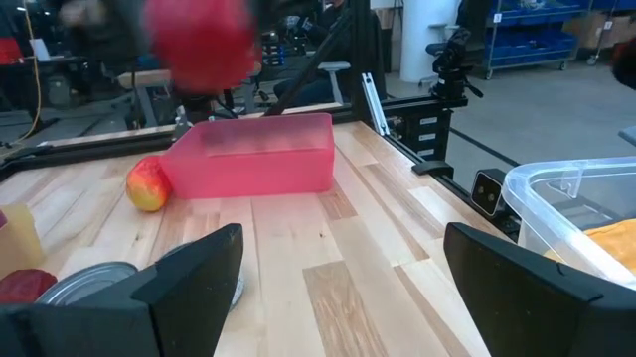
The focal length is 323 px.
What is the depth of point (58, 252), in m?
0.39
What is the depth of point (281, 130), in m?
0.60
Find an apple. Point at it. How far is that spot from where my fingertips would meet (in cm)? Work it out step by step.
Where the fingertips would meet: pixel (350, 238), depth ≈ 11.0 cm
Apple: pixel (146, 185), depth ≈ 42.9 cm
Forward = object depth - fingertip depth = 42.9 - 11.0 = 31.9 cm
Right of the fingertips ≈ -24.3 cm
Down from the fingertips ≈ -1.3 cm
Distance = √(forward² + right² + down²) = √(31.9² + (-24.3)² + (-1.3)²) = 40.1 cm
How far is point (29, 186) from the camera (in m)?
0.56
